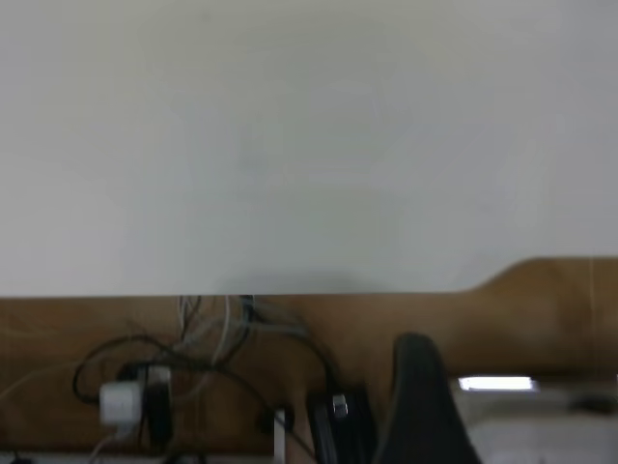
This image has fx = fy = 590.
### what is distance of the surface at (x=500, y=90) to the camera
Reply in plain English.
Depth: 17.7 inches.

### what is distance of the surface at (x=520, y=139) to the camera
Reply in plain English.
Depth: 17.5 inches.

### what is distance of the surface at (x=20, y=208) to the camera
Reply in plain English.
Depth: 18.8 inches.

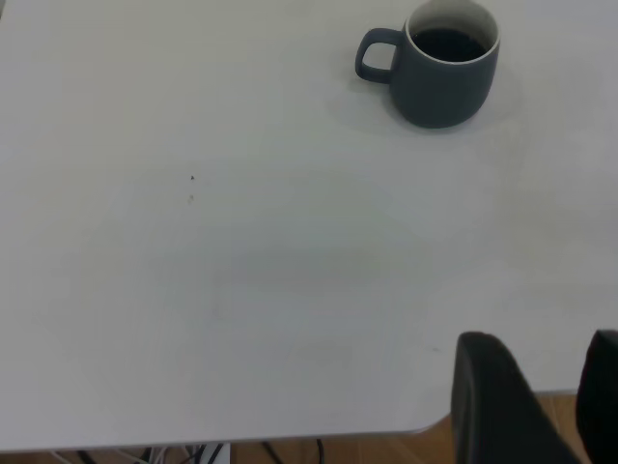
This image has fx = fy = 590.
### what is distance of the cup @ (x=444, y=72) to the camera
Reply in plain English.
Depth: 19.8 inches.

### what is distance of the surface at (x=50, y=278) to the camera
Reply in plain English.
Depth: 20.7 inches.

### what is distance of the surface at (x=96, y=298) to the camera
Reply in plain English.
Depth: 20.3 inches.

